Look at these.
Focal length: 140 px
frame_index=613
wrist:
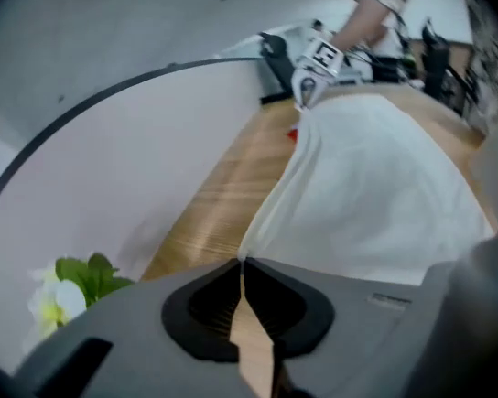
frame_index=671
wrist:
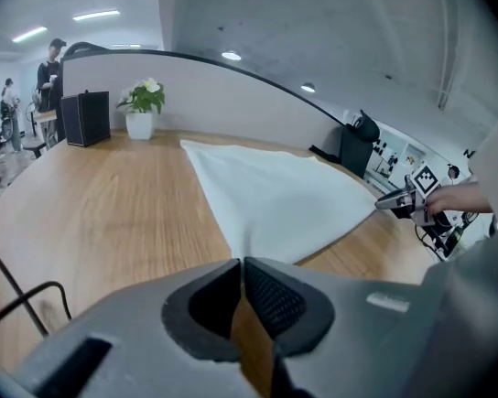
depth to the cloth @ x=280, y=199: 22 cm
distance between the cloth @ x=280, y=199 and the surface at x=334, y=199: 15 cm
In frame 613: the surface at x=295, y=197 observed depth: 16 cm
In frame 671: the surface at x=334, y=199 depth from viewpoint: 28 cm
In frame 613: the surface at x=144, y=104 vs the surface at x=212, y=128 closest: the surface at x=144, y=104
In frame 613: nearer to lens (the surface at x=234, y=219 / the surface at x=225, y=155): the surface at x=234, y=219
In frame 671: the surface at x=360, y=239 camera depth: 19 cm
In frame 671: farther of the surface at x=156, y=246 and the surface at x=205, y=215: the surface at x=205, y=215
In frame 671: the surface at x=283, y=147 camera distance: 59 cm
